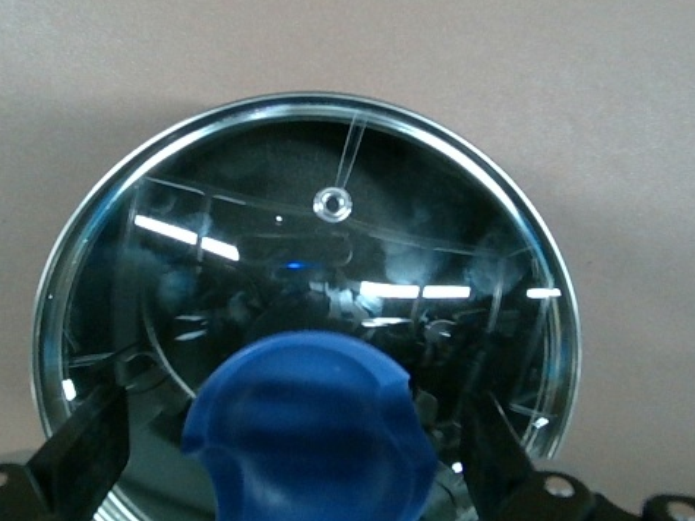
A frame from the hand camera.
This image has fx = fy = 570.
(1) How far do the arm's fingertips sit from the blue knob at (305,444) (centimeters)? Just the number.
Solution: 3.1
